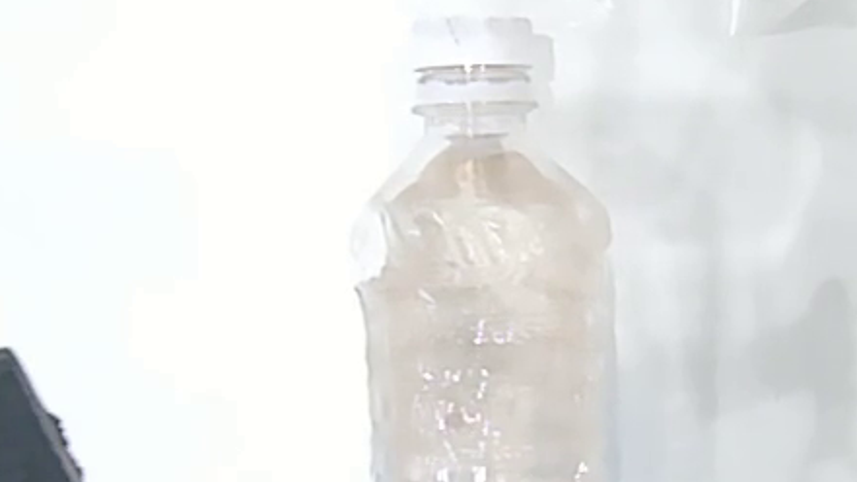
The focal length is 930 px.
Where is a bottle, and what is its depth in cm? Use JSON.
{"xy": [482, 290], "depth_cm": 23.9}
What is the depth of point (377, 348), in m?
0.249
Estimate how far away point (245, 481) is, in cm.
29.7
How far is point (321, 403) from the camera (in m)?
0.289
